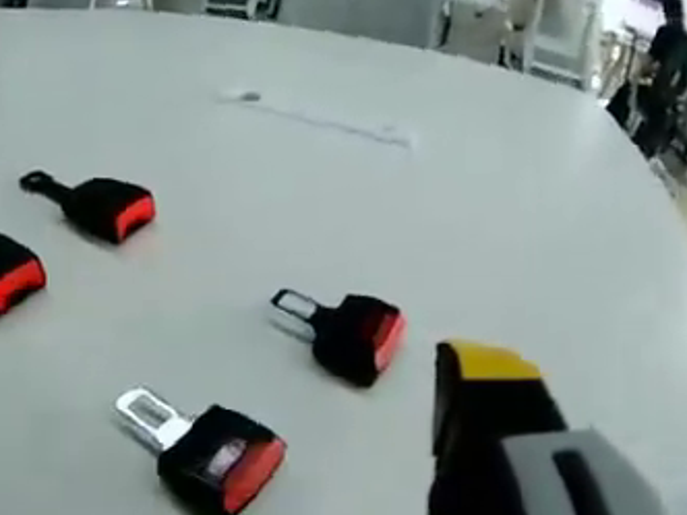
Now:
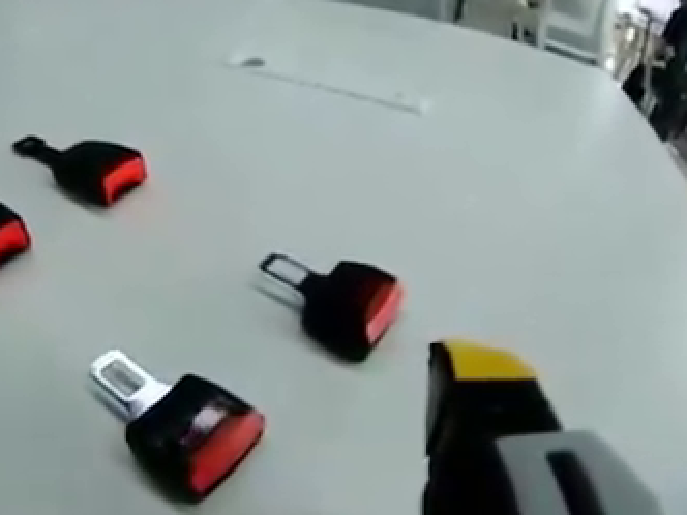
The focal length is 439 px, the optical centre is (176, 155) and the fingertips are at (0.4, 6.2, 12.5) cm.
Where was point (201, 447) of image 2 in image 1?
[229, 473]
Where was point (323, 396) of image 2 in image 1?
[336, 421]
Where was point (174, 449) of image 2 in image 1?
[204, 476]
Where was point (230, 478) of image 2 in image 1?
[255, 501]
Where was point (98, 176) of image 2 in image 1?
[109, 214]
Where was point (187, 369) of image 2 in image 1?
[212, 400]
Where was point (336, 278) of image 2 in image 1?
[343, 311]
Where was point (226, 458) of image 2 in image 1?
[252, 482]
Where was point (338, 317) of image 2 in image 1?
[347, 347]
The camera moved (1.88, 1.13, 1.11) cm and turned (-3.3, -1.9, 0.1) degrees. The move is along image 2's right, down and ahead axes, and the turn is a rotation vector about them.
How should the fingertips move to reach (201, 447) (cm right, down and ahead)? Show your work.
Match in image 1: (229, 473)
Lens distortion: too large to triangulate
Depth by eye ≈ 15.0 cm
Right of the camera ≈ 1.0 cm
Down from the camera ≈ 11.9 cm
Offset = (right, down, depth) − fingertips = (1.0, 11.9, 15.0) − (0.4, 6.2, 12.5) = (0.6, 5.7, 2.5) cm
If I closed now, would that point be between the fingertips? no
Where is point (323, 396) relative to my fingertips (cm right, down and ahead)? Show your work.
Match in image 1: (336, 421)
Lens distortion: too large to triangulate
Depth by eye ≈ 19.3 cm
Right of the camera ≈ 7.6 cm
Down from the camera ≈ 12.5 cm
Offset = (right, down, depth) − fingertips = (7.6, 12.5, 19.3) − (0.4, 6.2, 12.5) = (7.2, 6.3, 6.8) cm
If I closed now, would that point be between the fingertips? no
